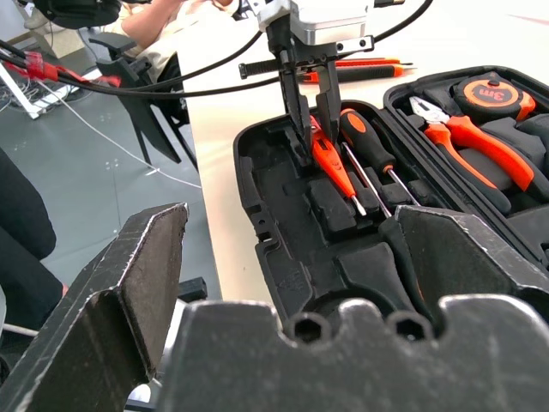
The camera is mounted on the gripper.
- The utility knife near (364, 70): less than 21 cm from camera?
- no
- In terms of depth, which comes first from the camera: the spot at pixel (355, 217) or the spot at pixel (260, 189)?
- Should be the spot at pixel (355, 217).
- Checking: how far is the spot at pixel (127, 335) from my camera right now?
- 6.3 cm.
- Is the spot at pixel (214, 367) out past 3 cm from the camera?
- yes
- What's the camera's distance to the spot at pixel (433, 196)?
- Somewhere near 24.6 cm.
- How far away does the spot at pixel (269, 120) sit from the point where this was shot?
- About 32.5 cm from the camera.
- Please report the distance between the lens and the spot at pixel (379, 303).
- That's 19.9 cm.
- Please give distance of the spot at pixel (260, 189) from the utility knife near (364, 70).
- roughly 22.2 cm
